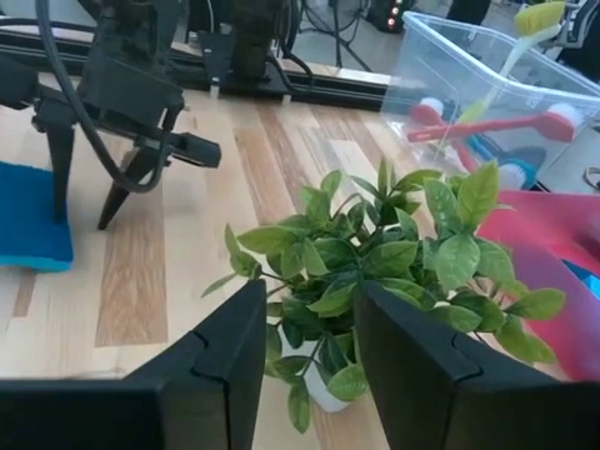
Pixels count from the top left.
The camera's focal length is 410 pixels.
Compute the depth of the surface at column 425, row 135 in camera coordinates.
around 56.3 centimeters
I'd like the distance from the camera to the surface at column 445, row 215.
around 17.3 centimeters
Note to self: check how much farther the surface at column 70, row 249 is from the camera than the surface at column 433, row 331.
around 22.3 centimeters
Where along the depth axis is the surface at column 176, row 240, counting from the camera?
around 34.8 centimeters
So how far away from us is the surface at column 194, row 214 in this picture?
around 37.9 centimeters
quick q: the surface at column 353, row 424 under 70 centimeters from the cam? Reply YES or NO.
YES
